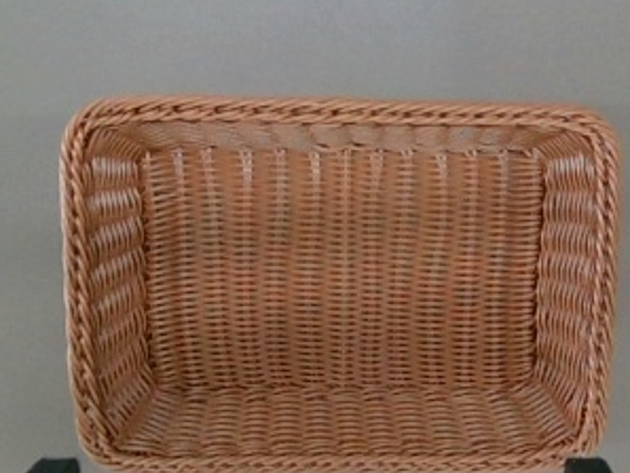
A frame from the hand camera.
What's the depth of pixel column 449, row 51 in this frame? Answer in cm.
53.9 centimetres
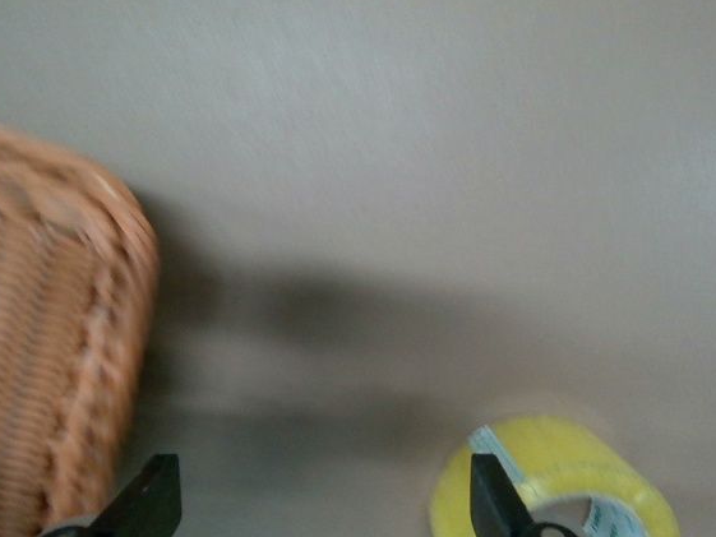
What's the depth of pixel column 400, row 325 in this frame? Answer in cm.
24.2 centimetres
